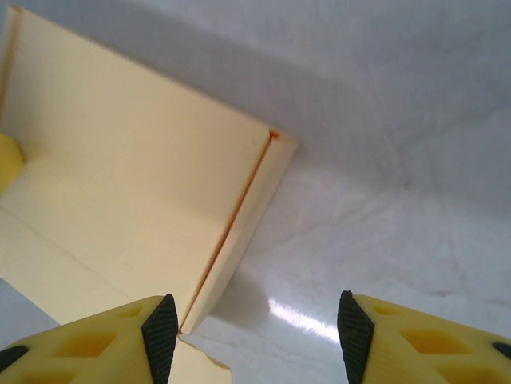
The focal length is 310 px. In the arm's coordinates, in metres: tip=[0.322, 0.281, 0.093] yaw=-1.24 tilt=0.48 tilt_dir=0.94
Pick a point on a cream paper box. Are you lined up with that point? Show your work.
Cream paper box: pixel (137, 200)
Where the gripper would land: (297, 249)
Offset right in the image ≈ -0.068 m
Offset up in the image ≈ 0.029 m
Image right, in the arm's axes = (cos(yaw), sin(yaw)) = (cos(-1.24), sin(-1.24)) = (0.325, -0.946)
Image up, in the arm's axes = (-sin(yaw), cos(yaw)) = (0.946, 0.325)
Move = offset right × image right + offset up × image up = -0.068 × (0.325, -0.946) + 0.029 × (0.946, 0.325) = (0.005, 0.074) m
New position = tip + move = (0.322, 0.281) + (0.005, 0.074) = (0.327, 0.355) m
Length of the move = √(0.005² + 0.074²) = 0.074 m
Lined up (within 0.02 m)? 0.074 ≥ 0.02, so no
